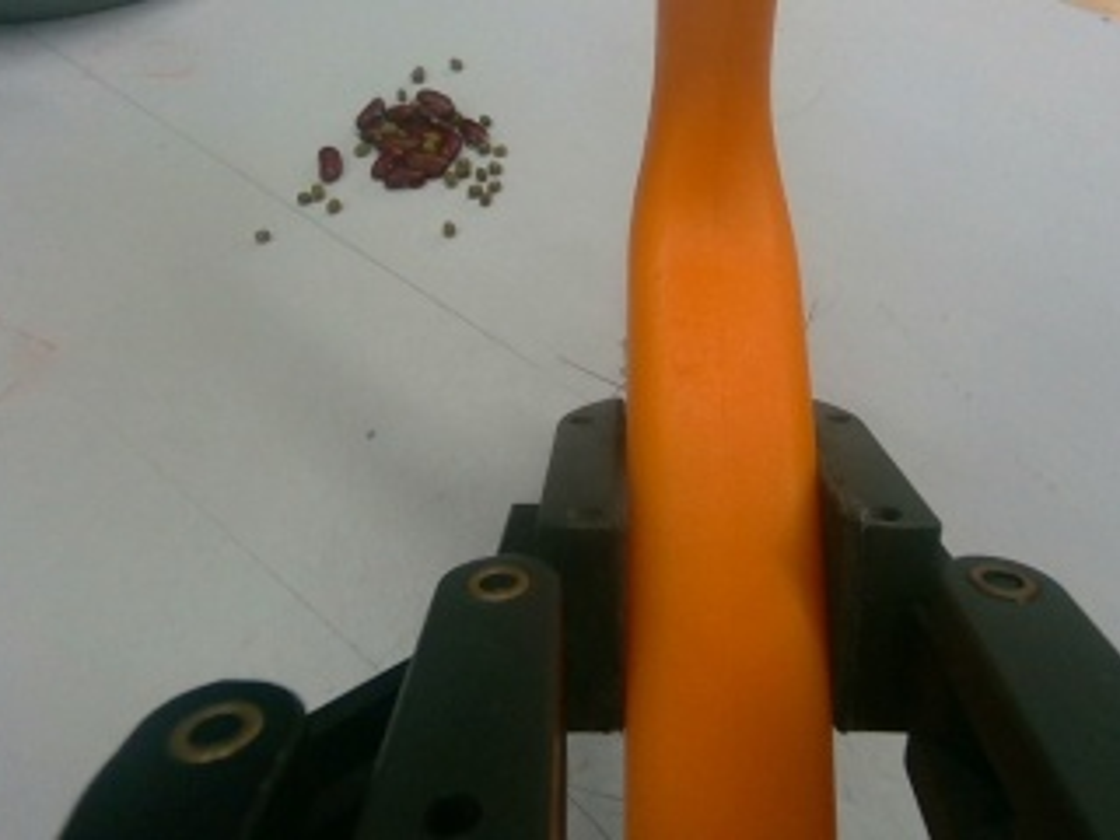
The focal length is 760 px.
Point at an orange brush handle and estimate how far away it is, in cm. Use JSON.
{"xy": [726, 638], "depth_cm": 8.1}
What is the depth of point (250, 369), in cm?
23.1
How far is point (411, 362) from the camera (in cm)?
23.3
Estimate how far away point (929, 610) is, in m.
0.073
